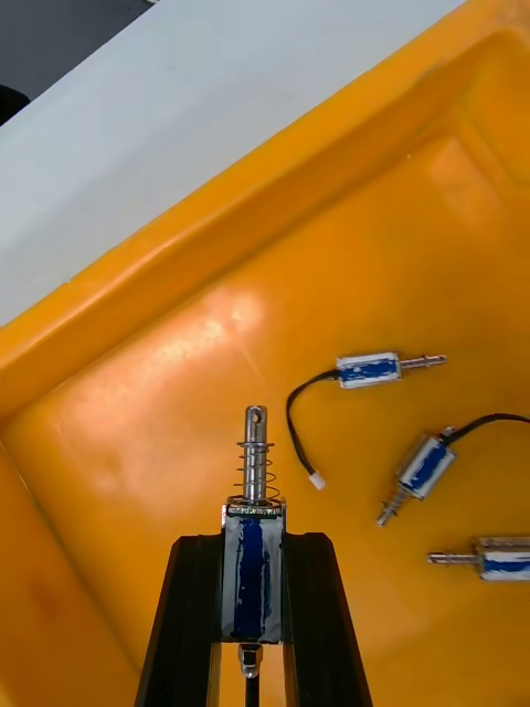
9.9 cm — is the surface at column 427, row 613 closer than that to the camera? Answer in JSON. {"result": false}
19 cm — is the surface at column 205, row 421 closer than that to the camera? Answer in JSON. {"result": false}
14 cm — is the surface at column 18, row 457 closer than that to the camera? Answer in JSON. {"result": false}
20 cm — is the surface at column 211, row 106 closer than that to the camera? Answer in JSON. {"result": false}
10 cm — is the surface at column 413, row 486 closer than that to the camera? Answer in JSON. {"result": false}
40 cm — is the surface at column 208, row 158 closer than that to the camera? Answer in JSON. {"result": true}
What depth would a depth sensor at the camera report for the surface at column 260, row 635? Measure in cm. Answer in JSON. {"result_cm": 9.3}
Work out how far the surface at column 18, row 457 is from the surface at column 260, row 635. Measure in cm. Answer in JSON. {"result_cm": 21.5}
